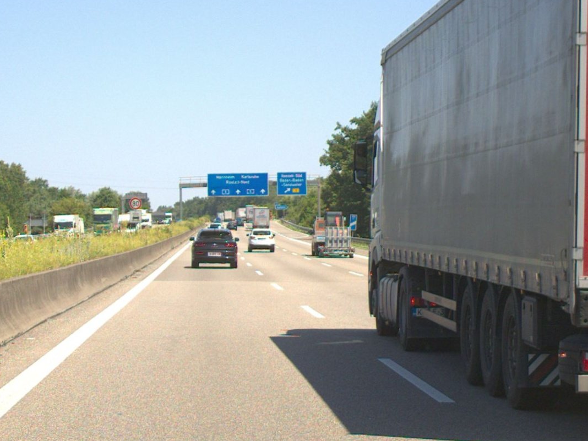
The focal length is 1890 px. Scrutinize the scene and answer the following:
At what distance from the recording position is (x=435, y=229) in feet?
73.5

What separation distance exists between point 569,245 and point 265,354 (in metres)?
11.5

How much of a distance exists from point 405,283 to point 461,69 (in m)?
6.87

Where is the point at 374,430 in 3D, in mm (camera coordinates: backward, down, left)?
(-15427, 1705, -657)

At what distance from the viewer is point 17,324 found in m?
26.9

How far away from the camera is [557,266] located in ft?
47.6

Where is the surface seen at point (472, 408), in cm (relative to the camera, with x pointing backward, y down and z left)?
(-1744, 172, -164)

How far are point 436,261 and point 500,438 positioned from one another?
725cm

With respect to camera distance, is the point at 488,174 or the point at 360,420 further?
the point at 488,174

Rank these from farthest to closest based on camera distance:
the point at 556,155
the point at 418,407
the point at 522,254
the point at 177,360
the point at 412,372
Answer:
the point at 177,360 → the point at 412,372 → the point at 418,407 → the point at 522,254 → the point at 556,155

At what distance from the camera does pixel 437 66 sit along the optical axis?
22501 millimetres

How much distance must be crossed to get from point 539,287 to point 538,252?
0.91 ft

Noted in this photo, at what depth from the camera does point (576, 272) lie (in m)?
13.7

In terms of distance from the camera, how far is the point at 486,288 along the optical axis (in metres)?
18.8

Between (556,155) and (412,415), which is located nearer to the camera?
(556,155)

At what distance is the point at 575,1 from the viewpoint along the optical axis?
1415 centimetres

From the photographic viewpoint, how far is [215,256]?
7941cm

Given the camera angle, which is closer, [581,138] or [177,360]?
[581,138]

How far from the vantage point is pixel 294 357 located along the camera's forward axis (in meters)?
24.5

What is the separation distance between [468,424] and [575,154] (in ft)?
10.0

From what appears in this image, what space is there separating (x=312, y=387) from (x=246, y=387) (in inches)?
27.1

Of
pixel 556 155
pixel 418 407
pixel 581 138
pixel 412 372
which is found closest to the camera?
pixel 581 138

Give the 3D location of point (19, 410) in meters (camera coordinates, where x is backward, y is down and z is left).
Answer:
(-16.85, 1.70, 2.47)
